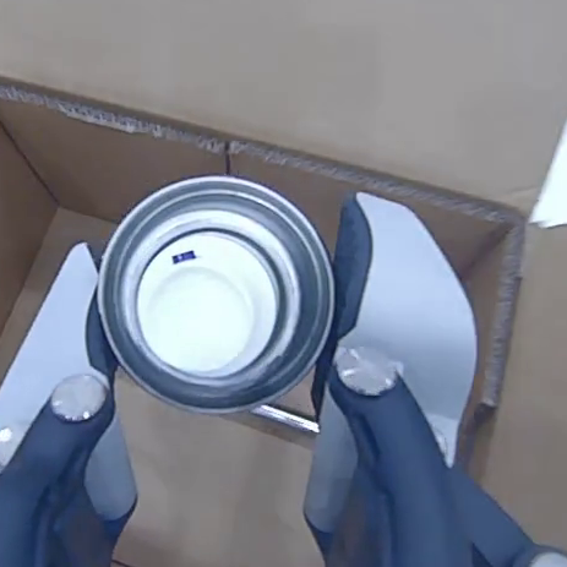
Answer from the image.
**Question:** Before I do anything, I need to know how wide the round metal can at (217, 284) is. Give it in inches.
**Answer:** 1.6

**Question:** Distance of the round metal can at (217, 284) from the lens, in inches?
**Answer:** 4.0

